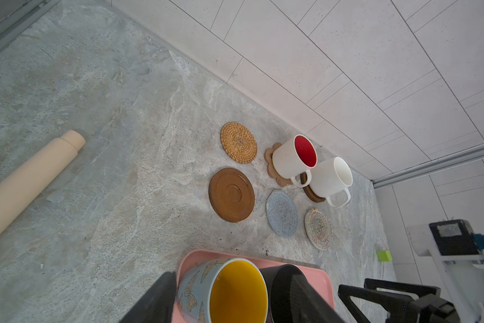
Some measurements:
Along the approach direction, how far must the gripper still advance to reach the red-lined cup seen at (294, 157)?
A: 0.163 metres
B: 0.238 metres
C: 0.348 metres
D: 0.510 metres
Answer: C
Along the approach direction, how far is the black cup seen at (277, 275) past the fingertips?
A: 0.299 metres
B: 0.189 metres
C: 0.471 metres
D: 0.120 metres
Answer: D
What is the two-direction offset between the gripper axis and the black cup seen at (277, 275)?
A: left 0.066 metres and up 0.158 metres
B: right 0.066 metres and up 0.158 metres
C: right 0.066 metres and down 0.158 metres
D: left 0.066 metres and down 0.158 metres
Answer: C
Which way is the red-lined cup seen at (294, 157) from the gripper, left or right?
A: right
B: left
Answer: A
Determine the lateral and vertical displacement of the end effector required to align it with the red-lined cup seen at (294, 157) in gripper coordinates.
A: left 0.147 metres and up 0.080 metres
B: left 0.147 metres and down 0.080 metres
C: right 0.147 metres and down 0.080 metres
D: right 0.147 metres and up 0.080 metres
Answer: C
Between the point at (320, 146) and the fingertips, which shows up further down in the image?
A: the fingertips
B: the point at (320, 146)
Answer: A
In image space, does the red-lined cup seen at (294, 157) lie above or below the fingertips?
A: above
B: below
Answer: A
